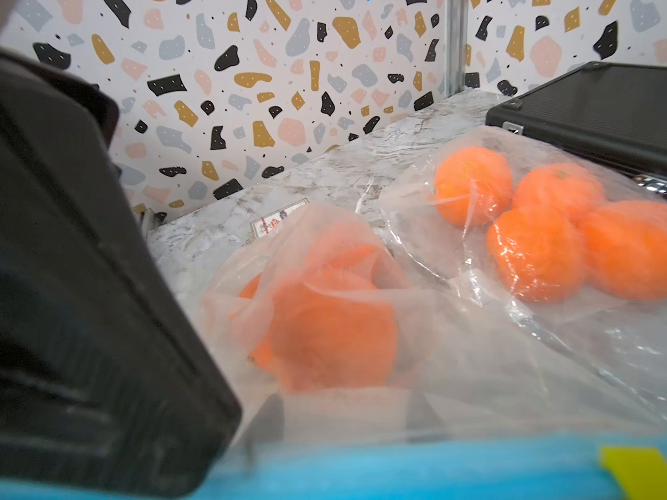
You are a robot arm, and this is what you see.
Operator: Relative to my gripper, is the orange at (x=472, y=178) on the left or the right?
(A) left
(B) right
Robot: B
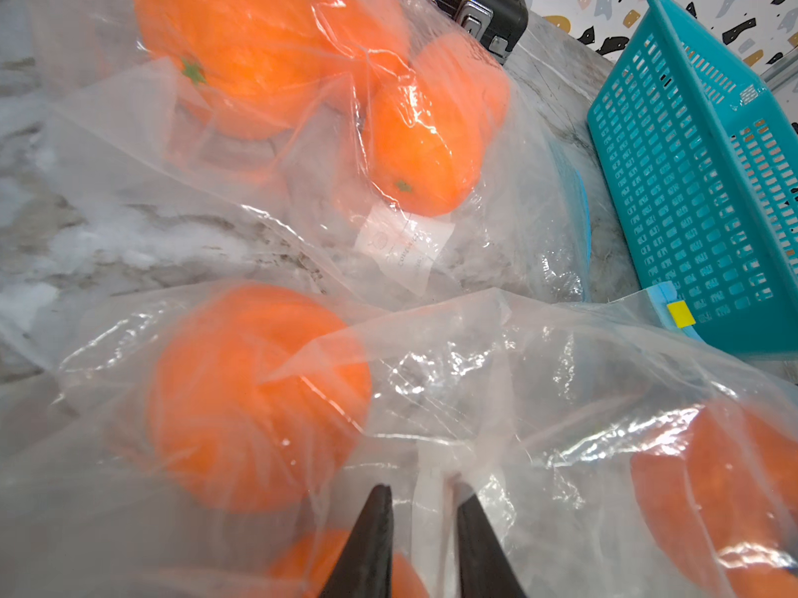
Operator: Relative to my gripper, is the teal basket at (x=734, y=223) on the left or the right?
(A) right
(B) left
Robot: A
